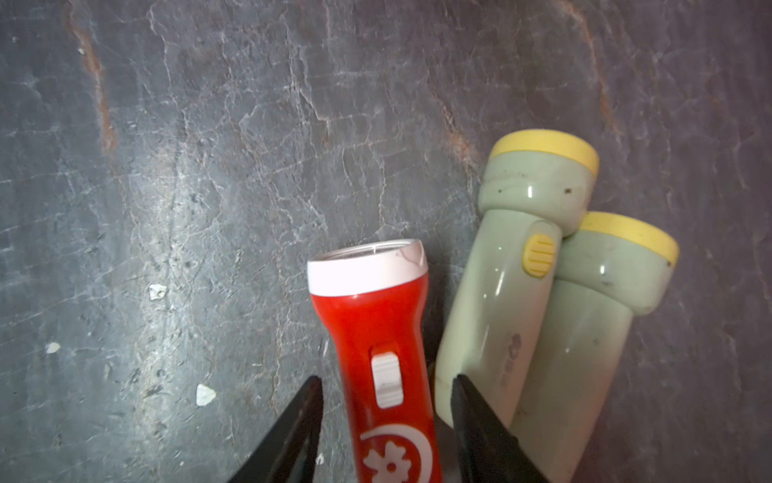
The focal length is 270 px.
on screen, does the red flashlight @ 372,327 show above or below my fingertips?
above

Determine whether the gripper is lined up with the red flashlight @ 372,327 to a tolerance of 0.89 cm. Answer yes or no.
no

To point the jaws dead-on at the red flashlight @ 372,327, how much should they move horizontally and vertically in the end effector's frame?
0.3 cm to the left / 2.0 cm up

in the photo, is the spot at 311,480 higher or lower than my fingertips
lower

